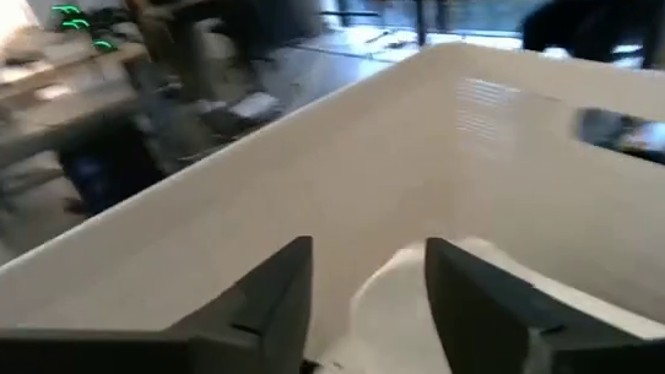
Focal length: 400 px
The real-world distance between the point at x=203, y=199 and the point at x=444, y=140 is approximately 20 cm.
The estimated distance from the point at x=399, y=335 to the point at x=84, y=42 is 259 cm.
In terms of distance to the camera, between the point at x=444, y=140 and the point at x=399, y=335 the larger belongs to the point at x=444, y=140.
As far as I can tell, the point at x=84, y=42 is 219 cm from the camera.
The straight-line distance between the point at x=43, y=36 and the point at x=421, y=103 is 266 cm.
Between the point at x=203, y=199 and the point at x=417, y=82, the one closer to the camera is the point at x=203, y=199.
